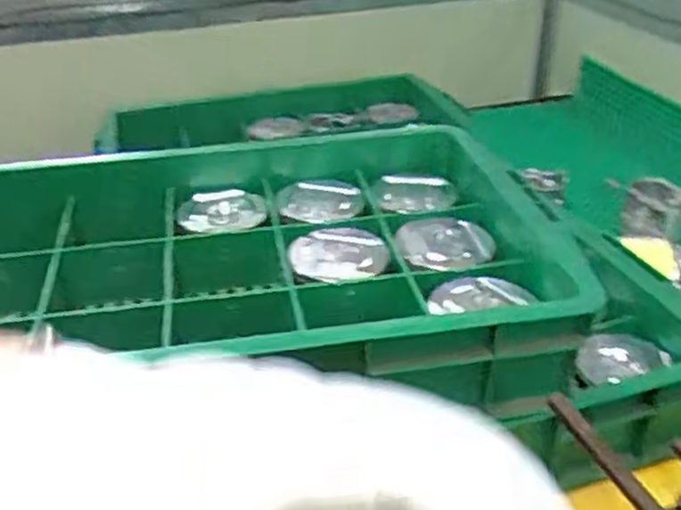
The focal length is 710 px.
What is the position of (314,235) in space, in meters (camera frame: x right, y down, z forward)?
(-0.023, -0.017, 0.628)

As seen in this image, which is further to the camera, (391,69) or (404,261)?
(391,69)

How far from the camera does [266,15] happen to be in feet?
4.53

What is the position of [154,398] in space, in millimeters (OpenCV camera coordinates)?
(-51, 39, 195)

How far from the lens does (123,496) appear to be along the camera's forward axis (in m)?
0.18

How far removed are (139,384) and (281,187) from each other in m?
0.53

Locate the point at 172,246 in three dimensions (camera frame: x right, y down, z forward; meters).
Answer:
(-0.146, -0.007, 0.616)

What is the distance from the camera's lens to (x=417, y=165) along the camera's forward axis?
0.70 meters

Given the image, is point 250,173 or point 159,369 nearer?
point 159,369

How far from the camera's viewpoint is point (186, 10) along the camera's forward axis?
1.29 meters

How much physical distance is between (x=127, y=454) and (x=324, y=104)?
1040 mm

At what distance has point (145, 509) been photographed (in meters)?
0.18

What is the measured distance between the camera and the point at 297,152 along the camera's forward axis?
692 millimetres

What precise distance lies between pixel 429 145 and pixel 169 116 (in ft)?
1.78

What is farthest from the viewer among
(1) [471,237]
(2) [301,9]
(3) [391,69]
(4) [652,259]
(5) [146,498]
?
(2) [301,9]

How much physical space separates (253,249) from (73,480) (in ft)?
1.41

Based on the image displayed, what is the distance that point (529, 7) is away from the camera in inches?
53.04

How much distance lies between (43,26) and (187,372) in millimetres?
1350

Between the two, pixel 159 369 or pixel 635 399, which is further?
pixel 635 399

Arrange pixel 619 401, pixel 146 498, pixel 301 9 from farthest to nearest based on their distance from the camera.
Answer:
pixel 301 9, pixel 619 401, pixel 146 498

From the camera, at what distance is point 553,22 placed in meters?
1.38

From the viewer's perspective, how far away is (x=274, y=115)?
1.14 metres

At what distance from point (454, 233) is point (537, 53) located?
0.94 metres
